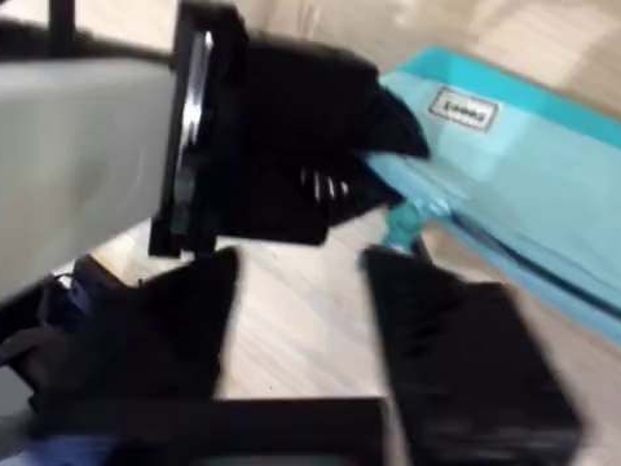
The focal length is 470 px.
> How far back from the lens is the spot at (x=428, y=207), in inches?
8.5 in from the camera.
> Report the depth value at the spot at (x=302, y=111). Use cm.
Around 18.6 cm.
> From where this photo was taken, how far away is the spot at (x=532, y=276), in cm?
21.0 cm.
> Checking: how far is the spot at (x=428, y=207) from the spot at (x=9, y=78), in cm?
That's roughly 16.8 cm.
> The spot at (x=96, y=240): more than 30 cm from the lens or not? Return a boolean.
False
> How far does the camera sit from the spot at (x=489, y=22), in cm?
26.7 cm, roughly.
